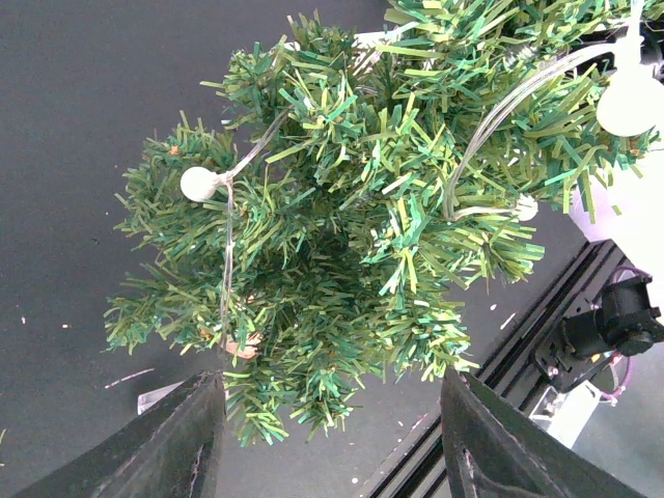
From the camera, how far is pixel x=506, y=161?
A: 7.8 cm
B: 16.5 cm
B: 16.5 cm
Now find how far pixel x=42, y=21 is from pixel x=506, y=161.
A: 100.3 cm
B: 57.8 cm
B: 57.8 cm
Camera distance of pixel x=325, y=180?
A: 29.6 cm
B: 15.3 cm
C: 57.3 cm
B: 15.3 cm
